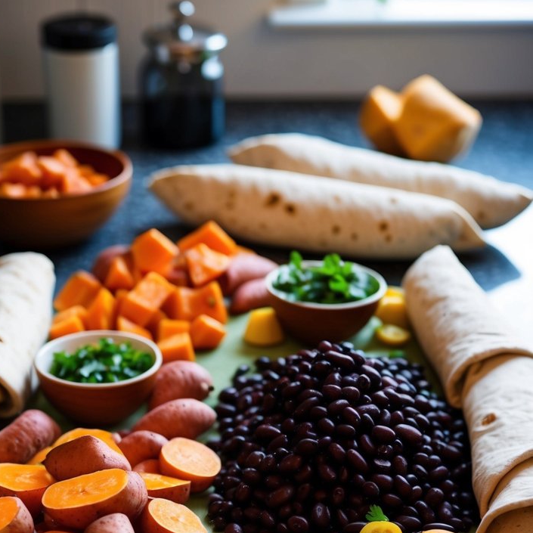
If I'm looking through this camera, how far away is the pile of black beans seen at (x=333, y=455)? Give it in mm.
865 millimeters.
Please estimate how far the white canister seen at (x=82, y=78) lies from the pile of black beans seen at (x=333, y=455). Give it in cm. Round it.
The distance is about 49 centimeters.
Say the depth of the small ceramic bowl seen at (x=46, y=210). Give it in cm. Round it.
About 109 centimeters.
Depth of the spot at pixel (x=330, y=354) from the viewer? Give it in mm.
About 905 millimeters from the camera.
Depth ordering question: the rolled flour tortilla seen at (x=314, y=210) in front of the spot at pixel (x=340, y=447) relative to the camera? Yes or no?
no
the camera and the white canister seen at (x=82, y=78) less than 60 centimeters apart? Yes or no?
no
